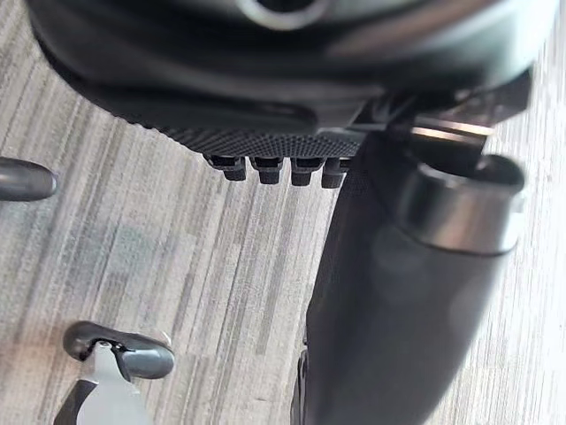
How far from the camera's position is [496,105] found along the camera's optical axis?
42 mm

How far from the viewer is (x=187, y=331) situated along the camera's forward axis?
57.5 centimetres

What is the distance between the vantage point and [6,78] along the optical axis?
1.446 feet

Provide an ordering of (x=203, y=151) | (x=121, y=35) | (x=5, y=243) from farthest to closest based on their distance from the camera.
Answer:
(x=5, y=243)
(x=203, y=151)
(x=121, y=35)

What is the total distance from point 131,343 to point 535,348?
69.18 inches

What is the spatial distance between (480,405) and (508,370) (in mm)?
237

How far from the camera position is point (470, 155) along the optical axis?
0.04m

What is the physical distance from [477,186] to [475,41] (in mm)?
20

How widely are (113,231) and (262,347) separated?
1.372 ft

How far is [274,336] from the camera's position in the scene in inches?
26.00

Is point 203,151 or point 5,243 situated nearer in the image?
point 203,151

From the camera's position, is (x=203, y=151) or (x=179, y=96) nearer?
(x=179, y=96)

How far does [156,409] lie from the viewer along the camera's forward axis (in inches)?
21.67

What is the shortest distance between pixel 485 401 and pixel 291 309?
3.475 feet

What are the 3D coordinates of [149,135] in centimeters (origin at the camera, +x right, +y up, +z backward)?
(-29.4, 18.4, -53.7)

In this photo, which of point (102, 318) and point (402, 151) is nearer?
point (402, 151)

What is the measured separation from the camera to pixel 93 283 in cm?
50.1

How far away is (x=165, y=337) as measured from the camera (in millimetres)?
556

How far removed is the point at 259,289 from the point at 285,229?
0.16 metres

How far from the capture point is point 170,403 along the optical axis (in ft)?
1.84

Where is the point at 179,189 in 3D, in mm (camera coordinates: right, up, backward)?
(-243, 80, -562)

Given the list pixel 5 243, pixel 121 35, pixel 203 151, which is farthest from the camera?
pixel 5 243

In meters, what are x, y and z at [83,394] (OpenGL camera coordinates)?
(-0.249, -0.198, -0.307)
